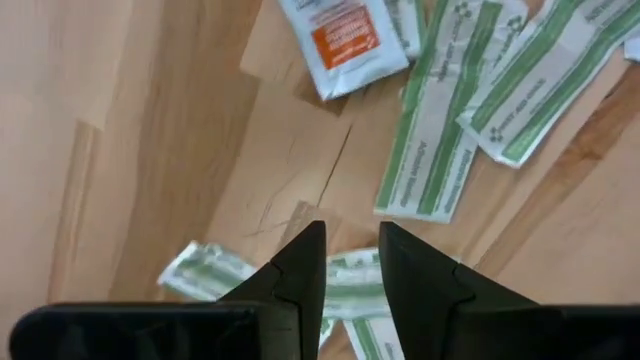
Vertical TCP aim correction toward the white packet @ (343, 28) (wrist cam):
up
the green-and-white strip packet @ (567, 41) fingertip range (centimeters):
11
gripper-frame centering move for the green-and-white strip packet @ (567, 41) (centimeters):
right 8 / up 6
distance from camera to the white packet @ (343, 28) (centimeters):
12
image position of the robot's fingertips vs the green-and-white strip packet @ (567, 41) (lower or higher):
lower
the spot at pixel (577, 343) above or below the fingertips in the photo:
below
